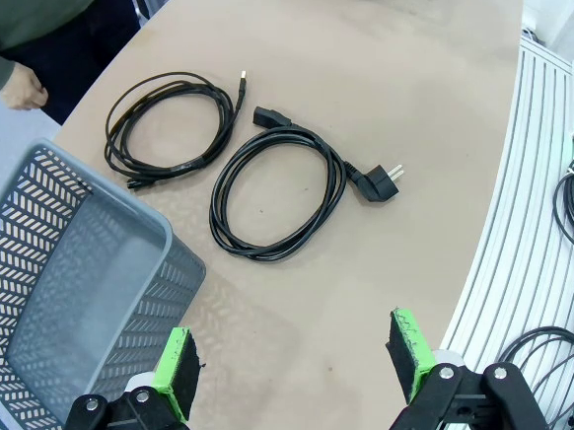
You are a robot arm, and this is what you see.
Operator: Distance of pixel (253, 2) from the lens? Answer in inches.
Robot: 19.9
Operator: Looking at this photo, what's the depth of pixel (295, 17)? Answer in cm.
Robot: 48.8
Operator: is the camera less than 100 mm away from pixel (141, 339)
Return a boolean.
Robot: false
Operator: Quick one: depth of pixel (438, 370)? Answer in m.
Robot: 0.089
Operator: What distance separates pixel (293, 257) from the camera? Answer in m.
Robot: 0.379
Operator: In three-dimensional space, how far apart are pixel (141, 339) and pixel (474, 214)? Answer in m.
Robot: 0.376
